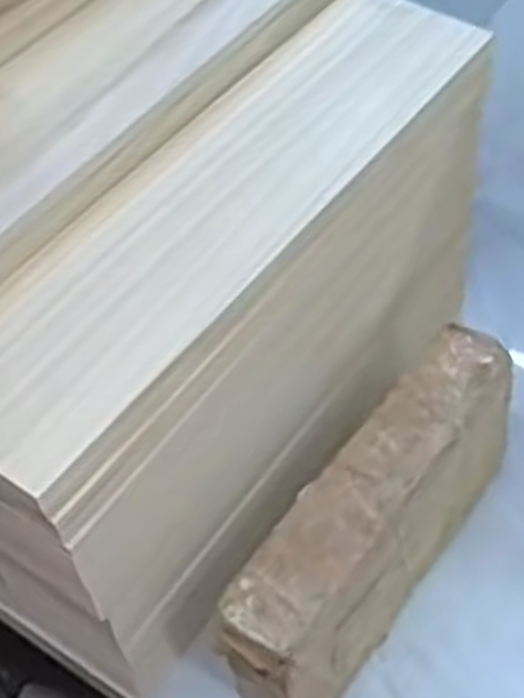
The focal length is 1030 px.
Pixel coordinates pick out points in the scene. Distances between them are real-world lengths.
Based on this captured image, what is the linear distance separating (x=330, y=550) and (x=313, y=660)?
0.161 feet

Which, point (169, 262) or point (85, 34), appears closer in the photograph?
point (169, 262)

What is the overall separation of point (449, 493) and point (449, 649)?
0.267ft

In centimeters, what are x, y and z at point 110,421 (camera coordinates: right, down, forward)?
(-5.9, 2.8, 40.4)

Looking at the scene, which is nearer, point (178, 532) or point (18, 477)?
point (18, 477)

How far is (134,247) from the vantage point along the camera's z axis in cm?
44.9

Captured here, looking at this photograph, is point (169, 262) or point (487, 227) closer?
point (169, 262)

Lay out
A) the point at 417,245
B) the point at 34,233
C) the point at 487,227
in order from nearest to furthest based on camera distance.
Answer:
the point at 34,233 < the point at 417,245 < the point at 487,227

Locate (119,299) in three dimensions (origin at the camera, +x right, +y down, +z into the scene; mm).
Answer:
(-60, -21, 436)

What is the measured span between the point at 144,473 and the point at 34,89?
20.1cm

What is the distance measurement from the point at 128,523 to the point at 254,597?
0.068 meters

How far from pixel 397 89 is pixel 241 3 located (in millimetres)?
96

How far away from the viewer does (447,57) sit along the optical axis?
20.47 inches

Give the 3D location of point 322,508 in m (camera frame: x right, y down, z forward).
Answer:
(0.029, 0.076, 0.485)

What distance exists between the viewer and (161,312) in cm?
43.4

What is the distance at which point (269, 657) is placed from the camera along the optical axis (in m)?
0.448

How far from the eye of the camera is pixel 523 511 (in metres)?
0.584

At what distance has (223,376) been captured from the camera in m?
0.464

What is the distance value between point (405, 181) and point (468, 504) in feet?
0.598

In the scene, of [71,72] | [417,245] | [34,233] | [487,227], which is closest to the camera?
[34,233]

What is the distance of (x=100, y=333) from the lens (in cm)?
42.7

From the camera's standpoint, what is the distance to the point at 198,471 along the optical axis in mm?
483

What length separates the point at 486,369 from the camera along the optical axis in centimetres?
52.6
